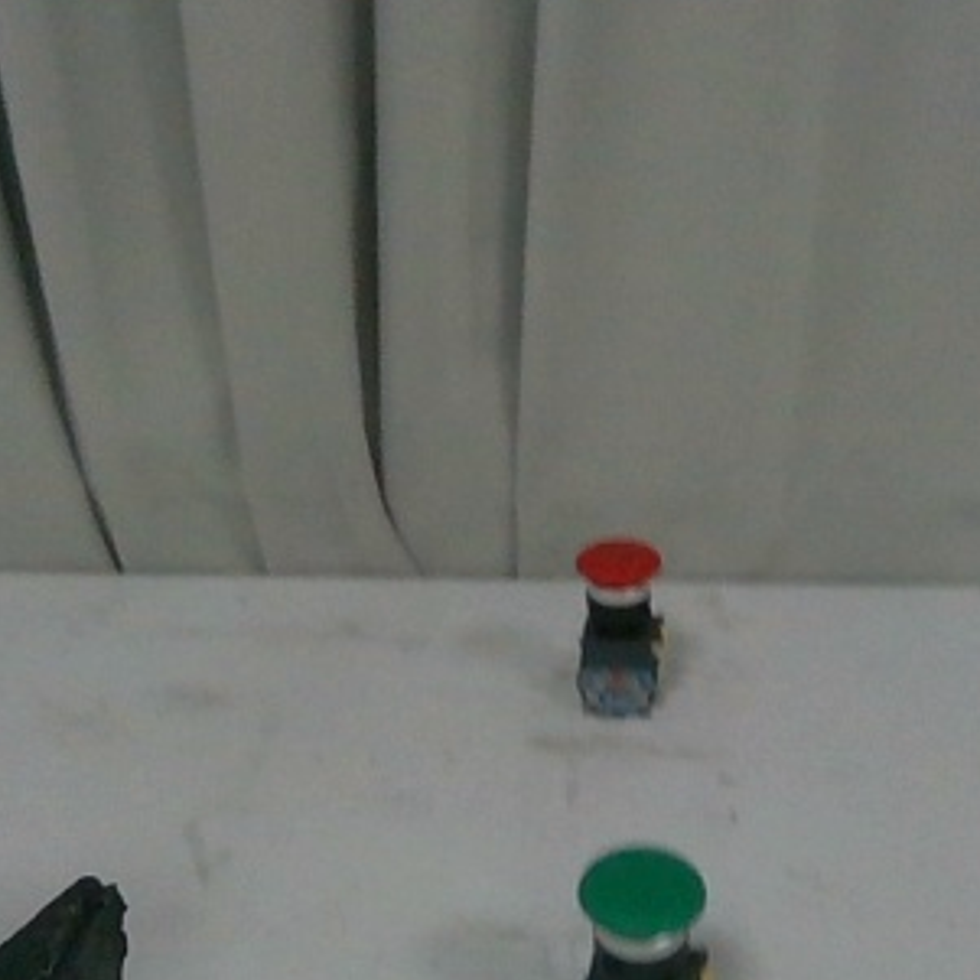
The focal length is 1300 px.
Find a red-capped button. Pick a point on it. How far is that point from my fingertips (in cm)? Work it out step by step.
Where the fingertips would meet: at (598, 882), depth ≈ 10.0 cm
Red-capped button: at (613, 561), depth ≈ 57.3 cm
Forward = object depth - fingertip depth = 57.3 - 10.0 = 47.3 cm
Right of the fingertips ≈ 4.3 cm
Down from the fingertips ≈ -3.6 cm
Total distance = √(forward² + right² + down²) = √(47.3² + 4.3² + (-3.6)²) = 47.6 cm
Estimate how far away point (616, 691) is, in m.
0.59
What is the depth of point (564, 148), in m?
0.56
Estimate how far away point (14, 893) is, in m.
0.51
